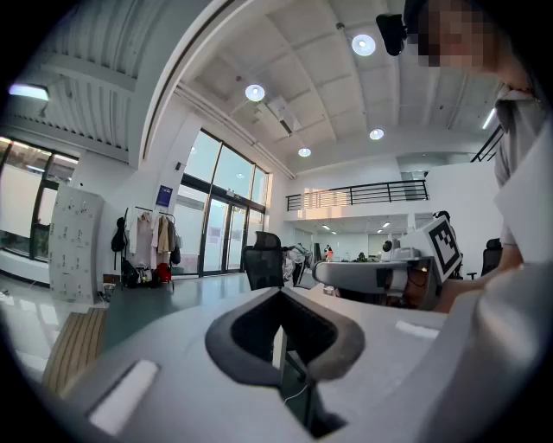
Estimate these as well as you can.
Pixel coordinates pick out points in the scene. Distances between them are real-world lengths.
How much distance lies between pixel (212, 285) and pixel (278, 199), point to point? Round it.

Pixel (212, 285) and pixel (278, 199) sit about 4.4 meters from each other.

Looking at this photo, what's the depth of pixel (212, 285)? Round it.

The camera is separated from pixel (212, 285) by 2.7 meters.

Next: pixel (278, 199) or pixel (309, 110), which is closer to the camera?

When pixel (278, 199) and pixel (309, 110) are compared by distance to the camera, the closer is pixel (309, 110).

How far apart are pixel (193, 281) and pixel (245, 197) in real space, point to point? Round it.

As the crow flies, pixel (193, 281) to pixel (245, 197) is 3.3 meters.

